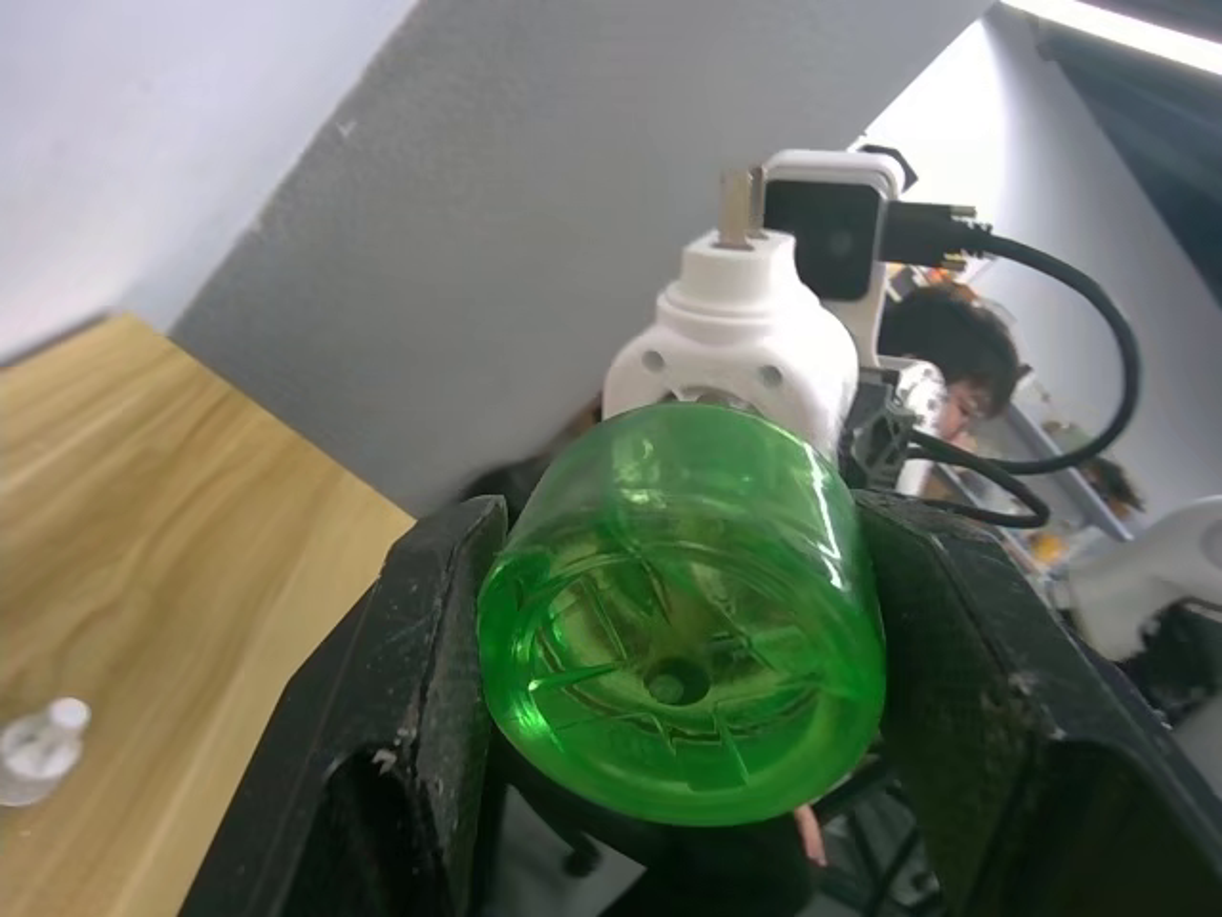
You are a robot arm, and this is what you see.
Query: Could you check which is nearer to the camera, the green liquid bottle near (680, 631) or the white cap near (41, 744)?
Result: The green liquid bottle.
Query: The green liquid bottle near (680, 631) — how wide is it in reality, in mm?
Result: Approx. 41mm.
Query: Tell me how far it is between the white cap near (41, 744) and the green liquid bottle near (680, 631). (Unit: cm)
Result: Approx. 29.8cm.
